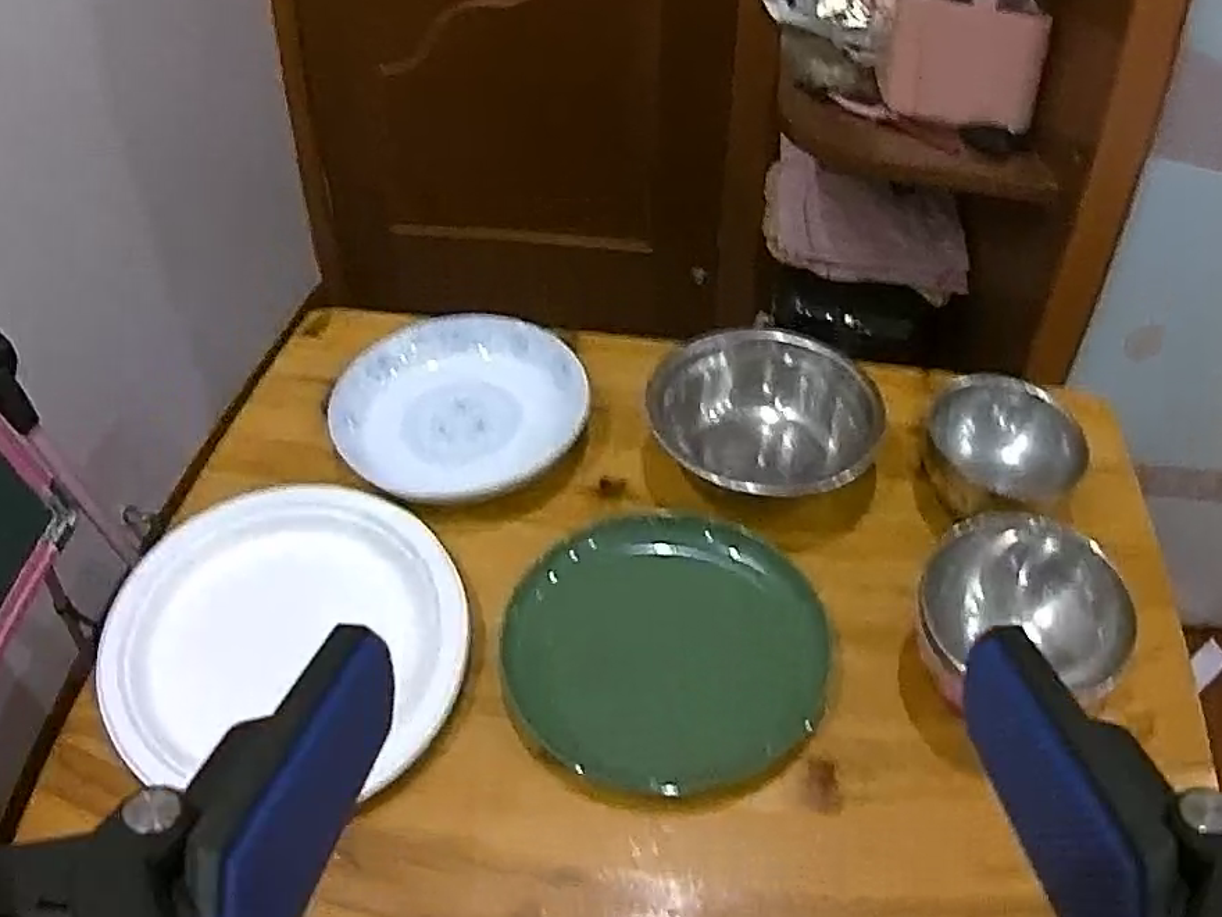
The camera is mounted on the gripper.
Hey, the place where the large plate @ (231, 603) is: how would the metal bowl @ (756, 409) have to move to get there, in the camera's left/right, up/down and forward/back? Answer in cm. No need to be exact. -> 33 centimetres left; 12 centimetres down; 12 centimetres back
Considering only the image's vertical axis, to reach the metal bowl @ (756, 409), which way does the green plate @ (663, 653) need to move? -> up
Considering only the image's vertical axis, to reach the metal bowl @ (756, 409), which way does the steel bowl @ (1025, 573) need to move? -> up
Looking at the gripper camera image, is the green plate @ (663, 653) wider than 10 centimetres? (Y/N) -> Y
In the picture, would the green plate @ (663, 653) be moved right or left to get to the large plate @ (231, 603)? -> left
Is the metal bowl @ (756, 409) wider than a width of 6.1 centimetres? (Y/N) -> Y
